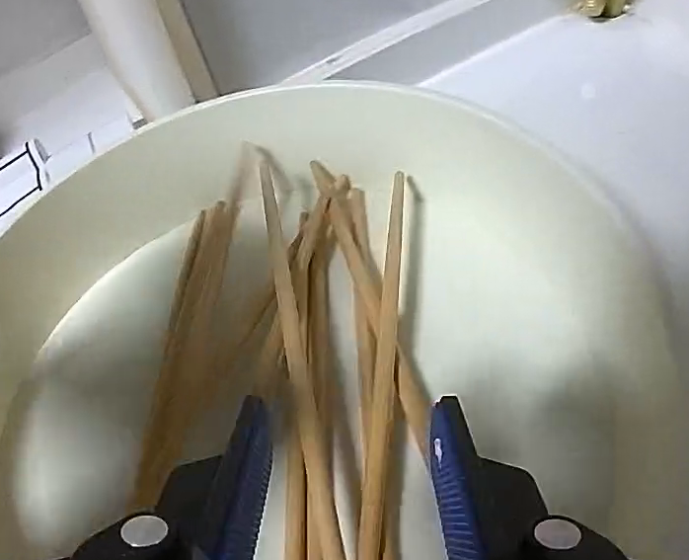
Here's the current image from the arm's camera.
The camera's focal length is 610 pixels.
**Question:** 10cm: is the cream bowl located at x=545, y=218 farther than that from the camera? Write 1 for yes and 0 for no.
**Answer:** 1

**Question:** Determine whether the point at x=393, y=119 or the point at x=643, y=423 is closer to the camera.
**Answer:** the point at x=643, y=423

**Question:** Which one is closer up, the point at x=421, y=56 or the point at x=252, y=290?
**Answer:** the point at x=252, y=290

**Question:** What is the Euclidean distance between the point at x=658, y=191 and the cream bowl located at x=545, y=218?
**Answer:** 11.6cm

**Question:** The point at x=393, y=119 to the point at x=22, y=110, how far?
**Answer:** 41.7cm

